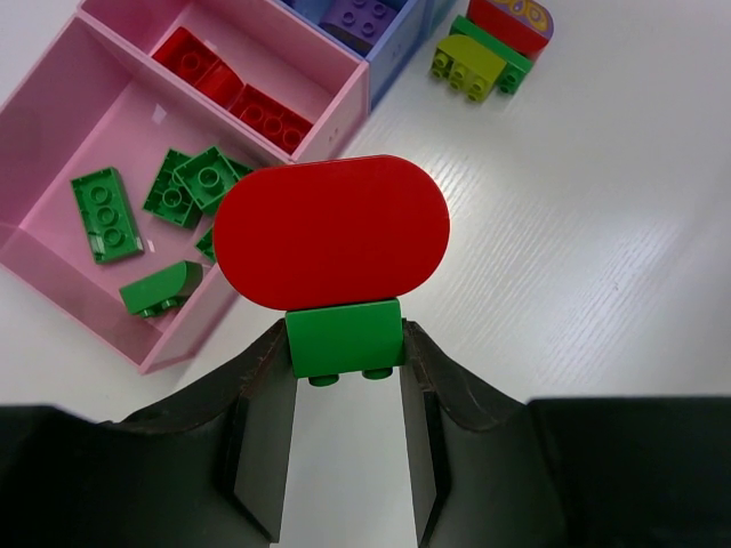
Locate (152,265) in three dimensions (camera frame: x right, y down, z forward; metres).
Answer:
(-0.157, -0.006, 0.322)

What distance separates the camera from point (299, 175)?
0.365ft

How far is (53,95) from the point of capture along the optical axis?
0.286 meters

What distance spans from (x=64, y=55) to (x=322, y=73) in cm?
16.1

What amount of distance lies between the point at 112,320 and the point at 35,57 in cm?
22.1

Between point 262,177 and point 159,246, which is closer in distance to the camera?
point 262,177

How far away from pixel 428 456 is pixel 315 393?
251 millimetres

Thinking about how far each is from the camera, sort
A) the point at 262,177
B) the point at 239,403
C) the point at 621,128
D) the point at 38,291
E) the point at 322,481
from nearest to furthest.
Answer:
the point at 239,403 → the point at 262,177 → the point at 38,291 → the point at 322,481 → the point at 621,128

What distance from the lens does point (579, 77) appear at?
0.338 metres

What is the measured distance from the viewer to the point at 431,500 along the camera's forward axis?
77 millimetres

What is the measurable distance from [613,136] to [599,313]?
0.134 metres

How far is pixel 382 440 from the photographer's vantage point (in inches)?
12.44

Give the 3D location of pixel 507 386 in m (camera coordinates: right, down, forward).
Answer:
(0.098, 0.080, 0.319)

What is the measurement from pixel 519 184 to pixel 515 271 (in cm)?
6.5

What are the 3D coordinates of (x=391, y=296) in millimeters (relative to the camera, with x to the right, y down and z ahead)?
(6, 6, 123)

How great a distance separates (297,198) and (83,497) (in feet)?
0.270

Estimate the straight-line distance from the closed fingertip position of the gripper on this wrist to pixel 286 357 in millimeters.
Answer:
32

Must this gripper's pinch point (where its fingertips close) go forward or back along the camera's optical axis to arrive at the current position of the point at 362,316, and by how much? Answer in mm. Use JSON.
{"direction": "back", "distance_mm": 24}

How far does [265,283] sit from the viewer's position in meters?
0.119

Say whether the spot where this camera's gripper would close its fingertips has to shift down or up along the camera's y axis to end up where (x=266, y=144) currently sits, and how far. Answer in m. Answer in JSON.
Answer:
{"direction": "up", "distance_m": 0.095}

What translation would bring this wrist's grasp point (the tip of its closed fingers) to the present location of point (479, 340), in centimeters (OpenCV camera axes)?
(8.5, 2.9, 17.2)

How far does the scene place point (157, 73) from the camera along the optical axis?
266mm

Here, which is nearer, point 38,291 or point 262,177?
point 262,177

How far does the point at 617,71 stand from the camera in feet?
1.109

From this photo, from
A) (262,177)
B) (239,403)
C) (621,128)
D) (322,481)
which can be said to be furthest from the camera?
(621,128)

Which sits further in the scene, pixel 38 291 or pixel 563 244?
pixel 563 244

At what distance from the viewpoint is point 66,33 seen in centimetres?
26.9
